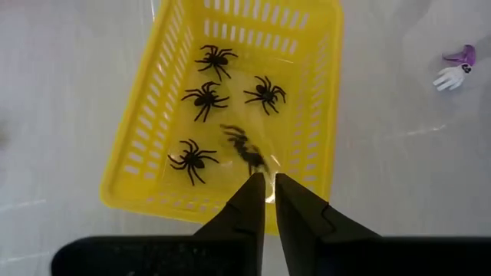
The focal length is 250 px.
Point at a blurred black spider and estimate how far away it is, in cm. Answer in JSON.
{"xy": [244, 149], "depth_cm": 18.3}
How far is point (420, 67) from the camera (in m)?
0.23
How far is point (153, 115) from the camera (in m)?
0.15
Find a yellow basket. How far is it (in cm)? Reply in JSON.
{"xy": [142, 146], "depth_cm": 14.3}
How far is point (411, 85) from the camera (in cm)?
22.0
